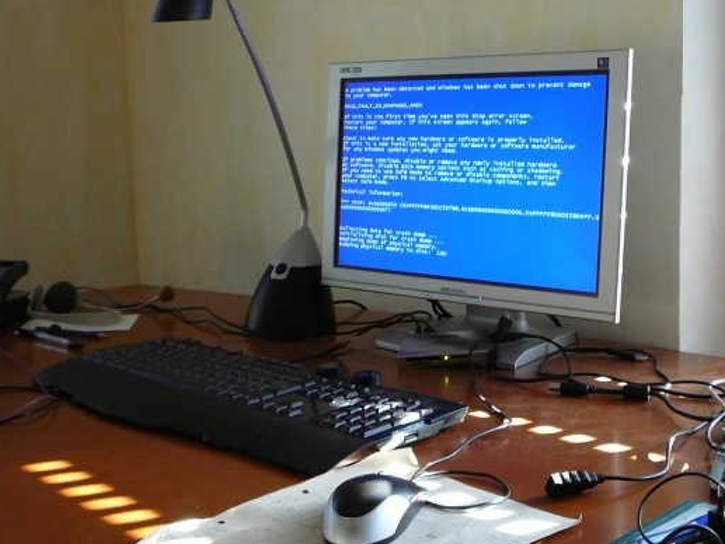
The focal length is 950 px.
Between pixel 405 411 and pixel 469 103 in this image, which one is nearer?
pixel 405 411

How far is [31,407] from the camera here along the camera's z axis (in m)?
1.27

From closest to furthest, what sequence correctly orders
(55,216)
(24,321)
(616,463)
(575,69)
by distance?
(616,463), (575,69), (24,321), (55,216)

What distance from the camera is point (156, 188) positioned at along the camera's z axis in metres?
2.37

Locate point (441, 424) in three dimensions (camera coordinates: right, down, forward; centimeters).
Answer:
(9, 17, 108)

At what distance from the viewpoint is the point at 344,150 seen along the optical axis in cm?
159

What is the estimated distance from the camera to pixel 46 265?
229cm

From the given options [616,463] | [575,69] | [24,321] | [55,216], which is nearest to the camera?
[616,463]

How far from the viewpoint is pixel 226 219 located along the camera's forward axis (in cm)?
218

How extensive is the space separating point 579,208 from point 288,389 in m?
0.47

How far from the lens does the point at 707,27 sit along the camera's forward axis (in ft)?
4.68

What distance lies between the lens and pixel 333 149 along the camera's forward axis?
62.7 inches

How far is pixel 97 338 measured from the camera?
165 centimetres

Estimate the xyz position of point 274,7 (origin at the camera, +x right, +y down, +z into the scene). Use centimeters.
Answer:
(-18, -55, 199)

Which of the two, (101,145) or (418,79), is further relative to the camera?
(101,145)

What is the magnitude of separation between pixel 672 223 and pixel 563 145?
9.8 inches

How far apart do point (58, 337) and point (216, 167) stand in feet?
2.19

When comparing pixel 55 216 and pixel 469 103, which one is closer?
pixel 469 103

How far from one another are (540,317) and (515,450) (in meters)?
0.58

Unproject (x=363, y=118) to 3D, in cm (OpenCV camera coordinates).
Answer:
(0, -25, 156)

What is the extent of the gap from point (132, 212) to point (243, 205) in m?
0.44

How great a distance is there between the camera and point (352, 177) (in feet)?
5.17

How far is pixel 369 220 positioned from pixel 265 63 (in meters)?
0.64
